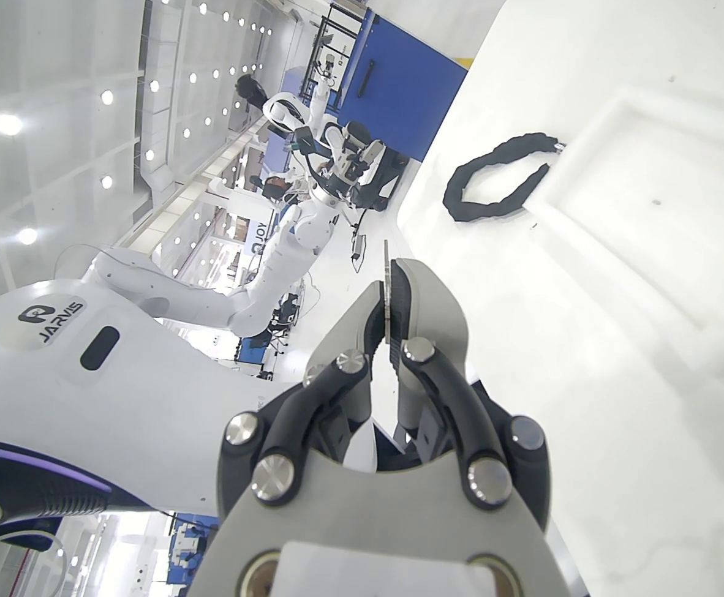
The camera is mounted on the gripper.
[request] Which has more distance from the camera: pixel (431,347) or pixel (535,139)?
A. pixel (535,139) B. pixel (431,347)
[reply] A.
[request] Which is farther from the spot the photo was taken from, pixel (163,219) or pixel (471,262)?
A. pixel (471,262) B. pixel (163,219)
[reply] B.
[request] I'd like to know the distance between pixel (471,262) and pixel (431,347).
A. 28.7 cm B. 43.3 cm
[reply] B.
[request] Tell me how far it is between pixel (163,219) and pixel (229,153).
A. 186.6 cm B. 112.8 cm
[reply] A.
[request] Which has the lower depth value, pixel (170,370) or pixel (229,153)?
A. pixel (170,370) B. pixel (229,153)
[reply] A.
